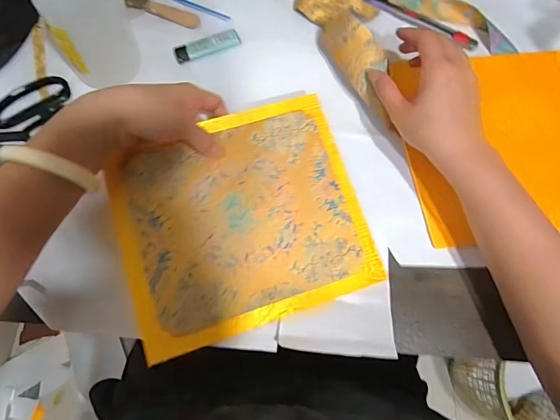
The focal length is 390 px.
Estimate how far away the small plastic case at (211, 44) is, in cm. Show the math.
Edge pixels: (174, 56), (239, 36)
Actual size ≈ 8.1 cm
Size in the image = √((239 - 174)² + (56 - 36)²) = 68 px
Depth = focal length · actual size / size in the image = 390 · 8.1 / 68 = 46.5 cm
